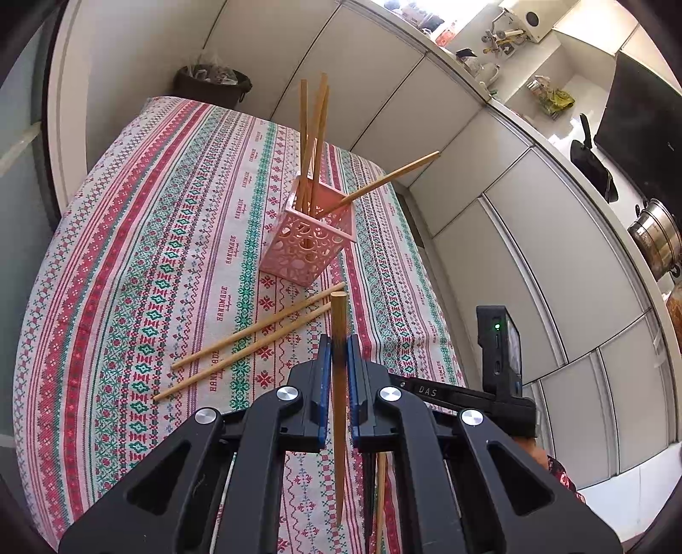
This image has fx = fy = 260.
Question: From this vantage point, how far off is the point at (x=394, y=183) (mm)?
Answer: 1308 millimeters

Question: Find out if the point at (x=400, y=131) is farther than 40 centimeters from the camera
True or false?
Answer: True

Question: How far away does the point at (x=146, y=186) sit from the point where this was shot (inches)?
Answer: 10.0 inches

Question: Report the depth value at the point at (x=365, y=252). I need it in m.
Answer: 0.421 meters

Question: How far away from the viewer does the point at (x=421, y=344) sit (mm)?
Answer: 363 millimeters

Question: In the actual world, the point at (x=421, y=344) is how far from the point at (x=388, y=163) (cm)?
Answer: 107.2 centimeters

